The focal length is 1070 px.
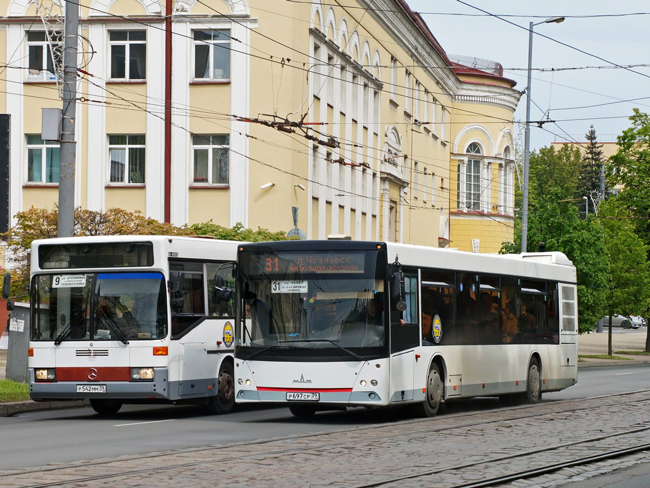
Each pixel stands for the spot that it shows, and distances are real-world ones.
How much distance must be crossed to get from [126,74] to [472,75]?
3263 cm

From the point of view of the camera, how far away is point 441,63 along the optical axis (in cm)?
5913

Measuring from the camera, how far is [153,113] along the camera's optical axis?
35.3 metres

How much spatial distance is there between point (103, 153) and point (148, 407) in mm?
17599

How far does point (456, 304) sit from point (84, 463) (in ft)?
27.3

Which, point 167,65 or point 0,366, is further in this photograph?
point 167,65

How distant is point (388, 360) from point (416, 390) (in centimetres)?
110

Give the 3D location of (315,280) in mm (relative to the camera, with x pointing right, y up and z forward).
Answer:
(-139, -516, 15204)

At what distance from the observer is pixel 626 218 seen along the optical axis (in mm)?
50603

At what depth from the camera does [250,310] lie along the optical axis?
608 inches

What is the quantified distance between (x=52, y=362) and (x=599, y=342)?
4713 centimetres

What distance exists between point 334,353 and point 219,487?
615 centimetres

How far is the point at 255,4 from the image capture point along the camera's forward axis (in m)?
34.4

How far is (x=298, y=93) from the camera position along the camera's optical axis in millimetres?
34847

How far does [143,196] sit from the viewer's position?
35460 millimetres

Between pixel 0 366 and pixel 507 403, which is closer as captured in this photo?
pixel 507 403

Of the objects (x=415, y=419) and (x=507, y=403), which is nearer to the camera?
(x=415, y=419)

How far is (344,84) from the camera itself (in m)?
40.4

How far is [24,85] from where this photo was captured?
36069mm

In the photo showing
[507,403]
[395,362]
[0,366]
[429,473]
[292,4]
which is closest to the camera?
[429,473]

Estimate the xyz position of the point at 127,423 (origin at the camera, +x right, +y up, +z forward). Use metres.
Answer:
(-2.92, -2.63, 15.73)

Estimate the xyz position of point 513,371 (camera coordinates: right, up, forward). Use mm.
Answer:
(3410, -2312, 19316)

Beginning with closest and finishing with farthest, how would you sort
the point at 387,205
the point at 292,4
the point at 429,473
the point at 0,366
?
the point at 429,473
the point at 0,366
the point at 292,4
the point at 387,205
